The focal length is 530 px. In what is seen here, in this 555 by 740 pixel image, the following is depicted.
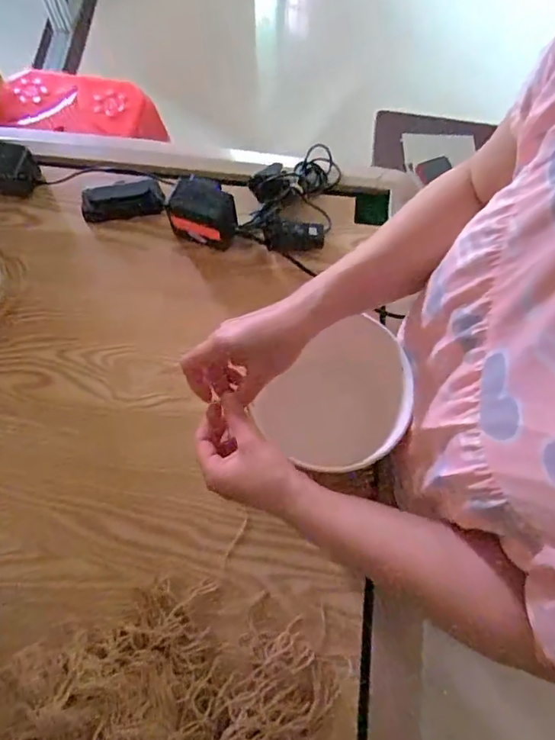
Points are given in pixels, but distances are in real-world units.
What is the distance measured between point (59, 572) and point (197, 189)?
463mm

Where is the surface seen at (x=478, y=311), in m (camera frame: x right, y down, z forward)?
(0.133, -0.039, 0.348)

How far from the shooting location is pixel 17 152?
2.249ft

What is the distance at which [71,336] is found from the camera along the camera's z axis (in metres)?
0.649

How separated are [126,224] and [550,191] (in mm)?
551

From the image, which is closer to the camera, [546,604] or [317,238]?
[546,604]

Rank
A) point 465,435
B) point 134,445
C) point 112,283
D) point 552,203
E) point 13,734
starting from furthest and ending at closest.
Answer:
point 112,283 → point 134,445 → point 13,734 → point 465,435 → point 552,203

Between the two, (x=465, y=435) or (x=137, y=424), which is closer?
(x=465, y=435)

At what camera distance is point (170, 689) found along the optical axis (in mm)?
495

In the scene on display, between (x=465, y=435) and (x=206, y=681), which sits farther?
(x=206, y=681)

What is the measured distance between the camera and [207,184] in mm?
645

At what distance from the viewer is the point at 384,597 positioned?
559mm

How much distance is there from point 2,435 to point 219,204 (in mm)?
377

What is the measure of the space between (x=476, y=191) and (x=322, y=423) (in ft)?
1.223

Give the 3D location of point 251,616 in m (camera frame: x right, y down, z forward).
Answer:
(-0.027, 0.253, 0.543)

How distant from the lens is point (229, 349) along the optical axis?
1.502ft

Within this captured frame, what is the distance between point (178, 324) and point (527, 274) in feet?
1.479

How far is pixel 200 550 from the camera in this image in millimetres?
569

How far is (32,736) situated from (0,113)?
111.4 centimetres

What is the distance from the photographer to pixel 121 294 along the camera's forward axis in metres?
0.675

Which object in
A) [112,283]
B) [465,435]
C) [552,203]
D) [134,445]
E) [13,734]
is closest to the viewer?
[552,203]

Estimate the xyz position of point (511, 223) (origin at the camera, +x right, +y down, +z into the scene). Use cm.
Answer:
(14.3, -9.0, 32.2)

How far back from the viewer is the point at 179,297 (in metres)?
0.682
